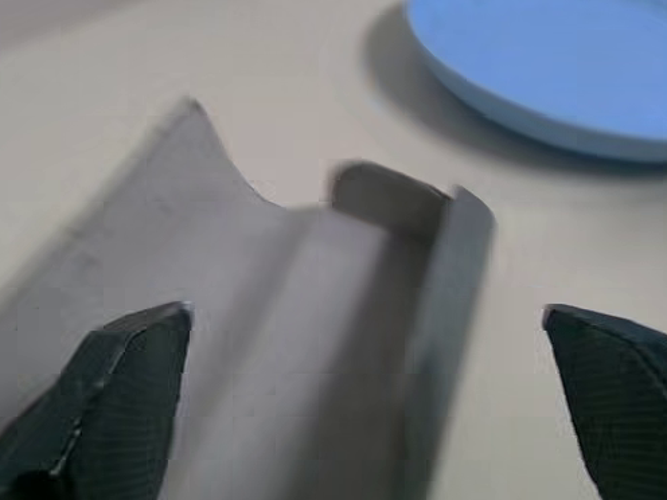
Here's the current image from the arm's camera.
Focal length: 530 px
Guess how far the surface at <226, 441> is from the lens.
137 mm.
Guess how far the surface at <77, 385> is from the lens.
66 mm.
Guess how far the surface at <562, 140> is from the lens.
208 mm.
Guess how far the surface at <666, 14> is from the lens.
297 mm.
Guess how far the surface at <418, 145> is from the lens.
226 mm.
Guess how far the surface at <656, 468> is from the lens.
69 mm.
